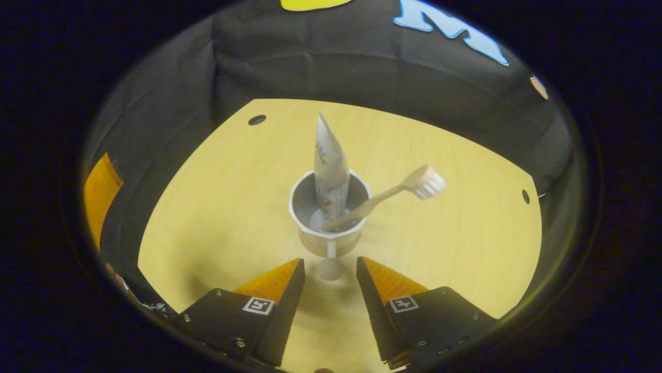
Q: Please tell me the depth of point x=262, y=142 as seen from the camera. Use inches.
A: About 14.4 inches
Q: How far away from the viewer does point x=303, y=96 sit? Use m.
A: About 0.541 metres
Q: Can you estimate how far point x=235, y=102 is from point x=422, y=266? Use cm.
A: About 104.8 centimetres
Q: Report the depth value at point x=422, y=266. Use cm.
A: About 21.0 centimetres
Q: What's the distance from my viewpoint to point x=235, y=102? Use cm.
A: About 65.5 centimetres
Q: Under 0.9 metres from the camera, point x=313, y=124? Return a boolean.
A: True
